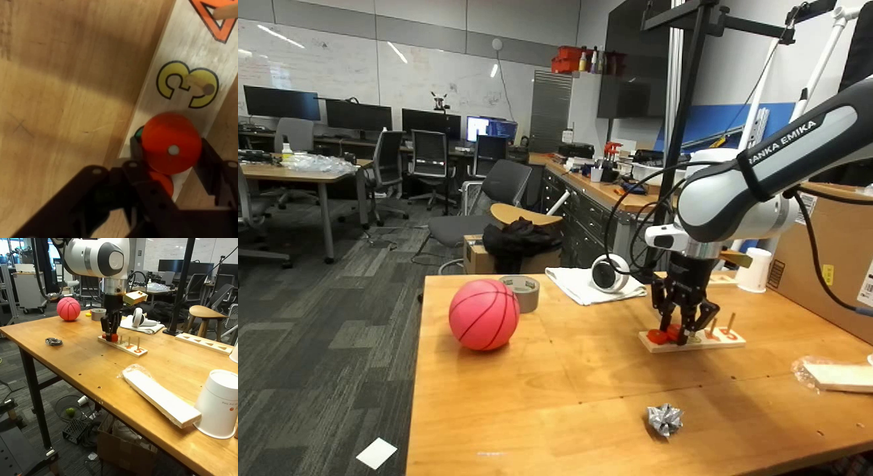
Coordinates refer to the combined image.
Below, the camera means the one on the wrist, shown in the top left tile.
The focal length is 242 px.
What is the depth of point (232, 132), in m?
0.182
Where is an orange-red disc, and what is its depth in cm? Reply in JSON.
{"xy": [164, 133], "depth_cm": 14.5}
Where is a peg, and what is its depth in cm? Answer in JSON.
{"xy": [173, 149], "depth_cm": 14.7}
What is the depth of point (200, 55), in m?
0.150
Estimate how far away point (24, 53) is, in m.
0.158
